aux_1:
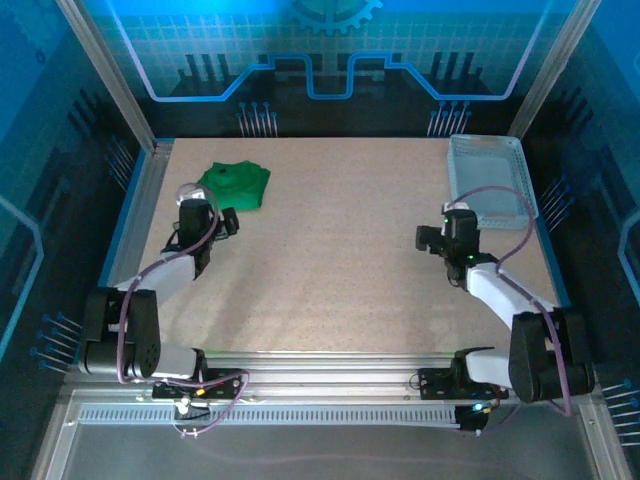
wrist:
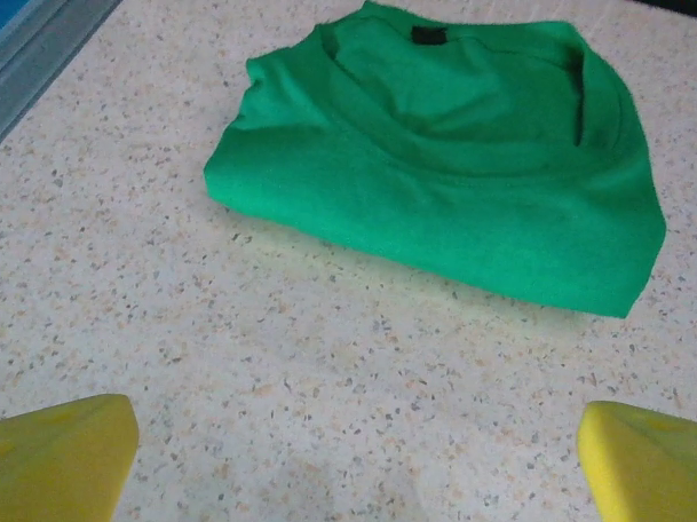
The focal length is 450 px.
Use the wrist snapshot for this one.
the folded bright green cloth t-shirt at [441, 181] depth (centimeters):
19.0
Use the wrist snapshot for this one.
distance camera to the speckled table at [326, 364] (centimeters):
19.5
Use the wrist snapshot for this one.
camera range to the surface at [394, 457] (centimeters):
18.1
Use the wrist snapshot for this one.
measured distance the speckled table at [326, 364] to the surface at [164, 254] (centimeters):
9.3
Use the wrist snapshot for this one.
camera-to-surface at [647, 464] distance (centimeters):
7.3
